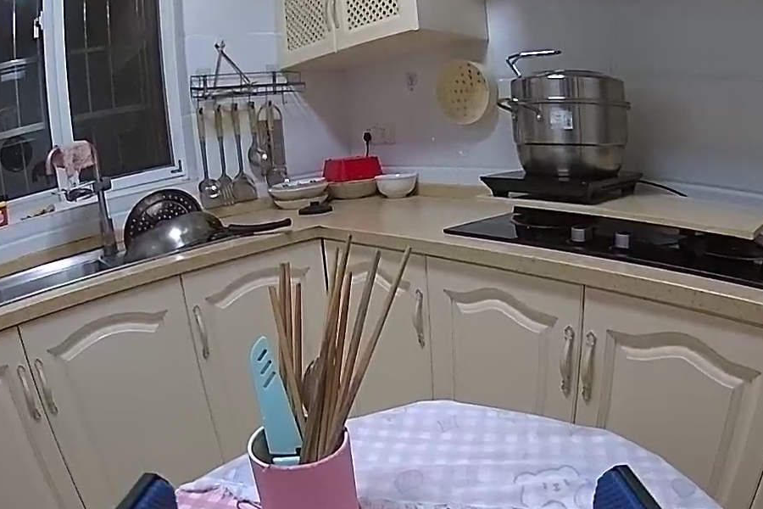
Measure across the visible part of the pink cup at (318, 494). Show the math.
Physical span ≈ 7.5 cm
Endpoints: (261, 504), (355, 489)
Apparent span = √((355 − 261)² + (504 − 489)²) = 95 px
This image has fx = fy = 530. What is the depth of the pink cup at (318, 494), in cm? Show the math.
Distance from the camera = focal length × physical span / apparent span = 530 × 7.5 / 95 = 41.8 cm
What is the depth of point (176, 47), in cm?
157.9
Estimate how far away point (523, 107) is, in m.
1.086
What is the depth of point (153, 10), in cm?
151.6
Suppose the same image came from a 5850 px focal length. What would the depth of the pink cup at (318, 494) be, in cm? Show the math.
Distance from the camera = focal length × physical span / apparent span = 5850 × 7.5 / 95 = 461.8 cm
